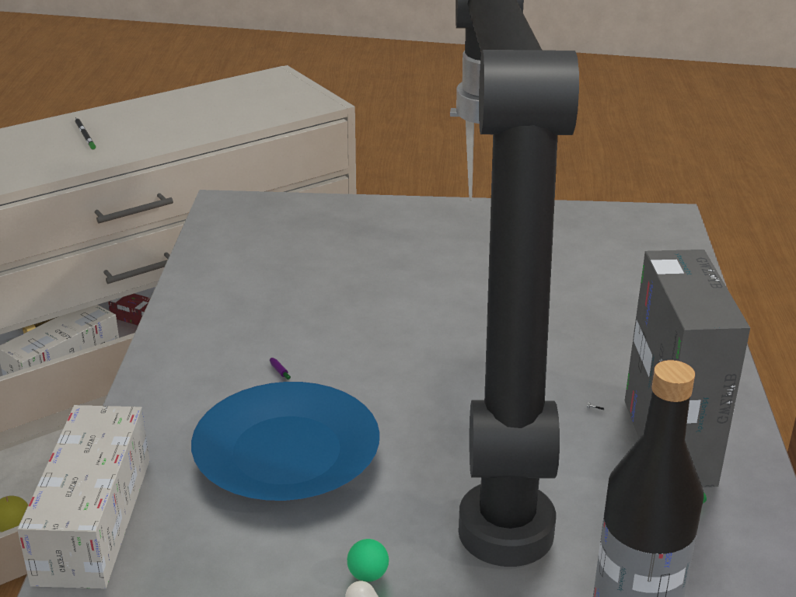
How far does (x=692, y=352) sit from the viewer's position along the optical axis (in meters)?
1.112

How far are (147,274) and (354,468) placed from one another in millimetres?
929

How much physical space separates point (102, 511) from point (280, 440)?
0.821 ft

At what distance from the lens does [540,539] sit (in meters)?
1.096

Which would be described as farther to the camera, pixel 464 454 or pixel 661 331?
pixel 464 454

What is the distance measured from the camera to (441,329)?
1460 mm

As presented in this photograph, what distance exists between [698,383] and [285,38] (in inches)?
130.56

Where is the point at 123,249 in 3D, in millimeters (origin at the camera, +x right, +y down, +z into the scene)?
(-469, -85, 1966)

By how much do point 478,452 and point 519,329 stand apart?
0.121m

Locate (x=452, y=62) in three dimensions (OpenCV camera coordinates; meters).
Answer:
(0.191, -0.822, 4.000)

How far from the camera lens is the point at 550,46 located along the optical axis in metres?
4.101

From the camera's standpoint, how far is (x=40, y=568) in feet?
3.506

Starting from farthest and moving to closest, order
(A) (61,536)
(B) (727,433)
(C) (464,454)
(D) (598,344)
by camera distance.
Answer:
(D) (598,344)
(C) (464,454)
(B) (727,433)
(A) (61,536)

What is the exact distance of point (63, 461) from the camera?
112.3 centimetres

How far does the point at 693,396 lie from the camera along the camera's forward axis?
1.141m

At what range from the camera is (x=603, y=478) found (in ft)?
3.996

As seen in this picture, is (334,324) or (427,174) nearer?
(334,324)
